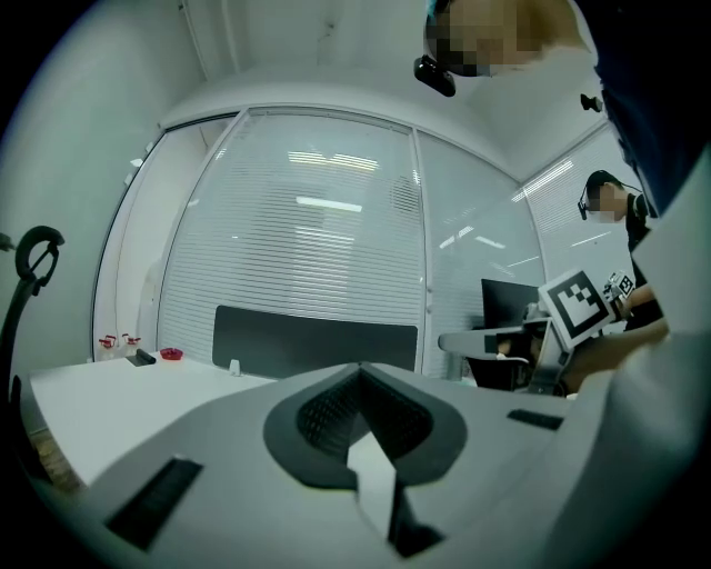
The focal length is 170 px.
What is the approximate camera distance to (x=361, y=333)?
611mm

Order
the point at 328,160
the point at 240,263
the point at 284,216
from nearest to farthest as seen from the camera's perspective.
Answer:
1. the point at 240,263
2. the point at 284,216
3. the point at 328,160

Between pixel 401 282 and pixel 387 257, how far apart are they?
0.429ft

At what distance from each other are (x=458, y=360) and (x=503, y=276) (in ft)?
2.183

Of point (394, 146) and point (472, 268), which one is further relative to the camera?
point (394, 146)

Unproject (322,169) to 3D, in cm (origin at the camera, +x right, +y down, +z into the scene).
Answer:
(-18.1, -59.6, 77.0)

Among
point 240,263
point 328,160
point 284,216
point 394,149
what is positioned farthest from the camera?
point 394,149

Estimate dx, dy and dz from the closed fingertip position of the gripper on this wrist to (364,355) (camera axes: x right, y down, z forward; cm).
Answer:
(2.1, 21.8, 48.9)

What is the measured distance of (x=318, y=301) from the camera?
64.4 cm

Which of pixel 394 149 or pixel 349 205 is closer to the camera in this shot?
pixel 349 205

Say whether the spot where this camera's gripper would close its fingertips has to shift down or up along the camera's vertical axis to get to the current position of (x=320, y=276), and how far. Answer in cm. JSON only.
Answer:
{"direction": "up", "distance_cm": 8.1}

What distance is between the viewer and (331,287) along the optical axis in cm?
66.4

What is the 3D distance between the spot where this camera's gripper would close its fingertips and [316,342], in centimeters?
51.9

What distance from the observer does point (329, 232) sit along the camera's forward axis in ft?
2.321

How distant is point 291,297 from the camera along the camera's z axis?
0.627 meters

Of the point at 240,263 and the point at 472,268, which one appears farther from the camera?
the point at 472,268

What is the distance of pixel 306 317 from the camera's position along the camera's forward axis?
0.586 m

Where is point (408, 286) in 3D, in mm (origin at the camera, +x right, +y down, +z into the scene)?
(228, 14, 728)

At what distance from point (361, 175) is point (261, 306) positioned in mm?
805

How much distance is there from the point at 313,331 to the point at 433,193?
973 millimetres

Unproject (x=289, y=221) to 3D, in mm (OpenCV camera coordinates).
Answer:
(-299, -271, 684)

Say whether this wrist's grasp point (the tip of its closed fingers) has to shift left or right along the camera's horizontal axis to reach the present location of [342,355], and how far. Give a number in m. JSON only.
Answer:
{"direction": "left", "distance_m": 0.061}

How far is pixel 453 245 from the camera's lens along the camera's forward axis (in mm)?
820

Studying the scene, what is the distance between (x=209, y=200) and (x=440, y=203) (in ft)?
4.082

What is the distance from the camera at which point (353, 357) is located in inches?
23.23

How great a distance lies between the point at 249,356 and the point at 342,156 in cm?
107.7

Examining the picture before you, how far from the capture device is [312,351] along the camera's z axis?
1.867 ft
